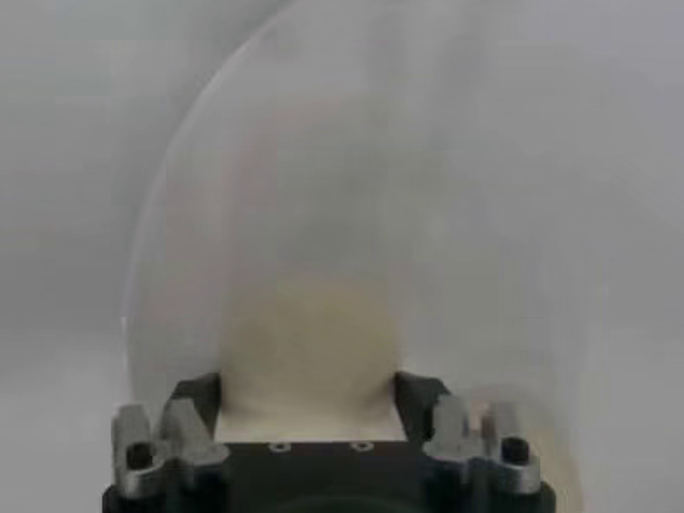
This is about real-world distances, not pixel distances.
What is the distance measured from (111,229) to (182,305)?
0.141 feet

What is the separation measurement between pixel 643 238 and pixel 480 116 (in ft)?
0.31

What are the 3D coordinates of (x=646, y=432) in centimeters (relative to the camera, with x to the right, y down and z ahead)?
(14.2, 8.3, 28.2)

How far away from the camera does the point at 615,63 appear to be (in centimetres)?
25.5

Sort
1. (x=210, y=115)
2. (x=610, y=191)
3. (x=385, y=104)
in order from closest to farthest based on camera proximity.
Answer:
(x=210, y=115) → (x=385, y=104) → (x=610, y=191)

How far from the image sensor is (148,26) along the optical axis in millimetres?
220

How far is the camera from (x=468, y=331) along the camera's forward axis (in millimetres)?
257

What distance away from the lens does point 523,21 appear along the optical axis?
24.2 cm

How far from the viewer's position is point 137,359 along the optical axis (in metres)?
0.21

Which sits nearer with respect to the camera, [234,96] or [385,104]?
[234,96]

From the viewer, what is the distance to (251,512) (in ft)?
0.44

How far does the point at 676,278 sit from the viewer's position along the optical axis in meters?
0.28

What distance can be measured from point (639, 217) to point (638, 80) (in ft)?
0.20

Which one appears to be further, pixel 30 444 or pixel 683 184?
pixel 683 184

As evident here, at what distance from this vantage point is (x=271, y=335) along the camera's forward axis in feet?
0.79

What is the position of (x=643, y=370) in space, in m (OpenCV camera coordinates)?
(0.139, 0.053, 0.279)

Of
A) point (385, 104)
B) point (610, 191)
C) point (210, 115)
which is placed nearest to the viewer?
point (210, 115)

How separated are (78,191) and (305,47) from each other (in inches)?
4.14

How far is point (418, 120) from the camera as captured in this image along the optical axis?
24.2 centimetres

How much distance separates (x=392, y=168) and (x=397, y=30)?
5.4 centimetres

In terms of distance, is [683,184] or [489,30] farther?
[683,184]

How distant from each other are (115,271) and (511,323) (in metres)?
0.17

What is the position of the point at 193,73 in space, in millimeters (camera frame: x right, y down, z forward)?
(-60, -74, 225)
